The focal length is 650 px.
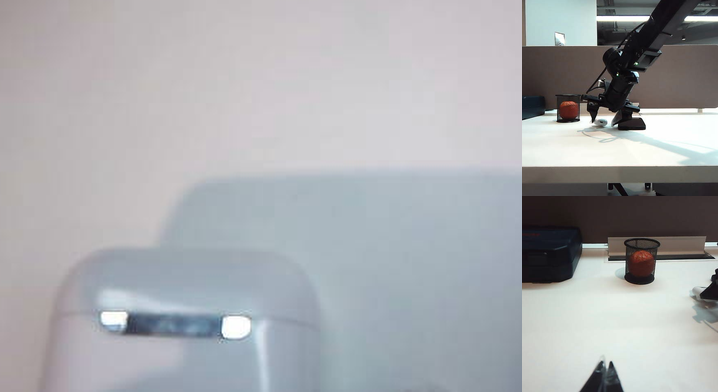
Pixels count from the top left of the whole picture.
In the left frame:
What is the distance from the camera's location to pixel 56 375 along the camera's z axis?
0.332 feet

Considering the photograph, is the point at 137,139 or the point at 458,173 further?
the point at 137,139

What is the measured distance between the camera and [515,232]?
4.40 inches

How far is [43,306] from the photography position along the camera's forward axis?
0.131m

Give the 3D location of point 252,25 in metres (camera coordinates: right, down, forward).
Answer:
(-0.002, -0.037, 0.140)

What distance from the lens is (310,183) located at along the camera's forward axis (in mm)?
125

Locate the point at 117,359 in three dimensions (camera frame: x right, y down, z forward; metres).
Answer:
(-0.022, 0.025, 0.099)

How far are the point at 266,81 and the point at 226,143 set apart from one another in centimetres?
1.6

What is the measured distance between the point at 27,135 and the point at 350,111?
7.1 cm

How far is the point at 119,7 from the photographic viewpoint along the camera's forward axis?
15.1cm

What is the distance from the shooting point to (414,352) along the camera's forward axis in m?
0.110

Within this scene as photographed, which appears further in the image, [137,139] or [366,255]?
[137,139]

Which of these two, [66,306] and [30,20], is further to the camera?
[30,20]

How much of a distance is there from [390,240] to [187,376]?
0.145 feet

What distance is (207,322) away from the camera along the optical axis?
0.324ft

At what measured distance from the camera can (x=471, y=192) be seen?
0.116m

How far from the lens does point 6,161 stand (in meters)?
0.145

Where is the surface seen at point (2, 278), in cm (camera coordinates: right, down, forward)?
(-5.3, 1.7, 13.5)

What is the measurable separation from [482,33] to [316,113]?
0.035m

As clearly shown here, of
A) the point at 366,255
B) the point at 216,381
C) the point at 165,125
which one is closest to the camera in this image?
the point at 216,381

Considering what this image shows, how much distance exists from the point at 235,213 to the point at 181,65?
3.7 cm

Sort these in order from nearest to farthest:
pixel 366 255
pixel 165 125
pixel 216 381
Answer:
pixel 216 381, pixel 366 255, pixel 165 125

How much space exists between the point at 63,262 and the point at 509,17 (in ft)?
0.329
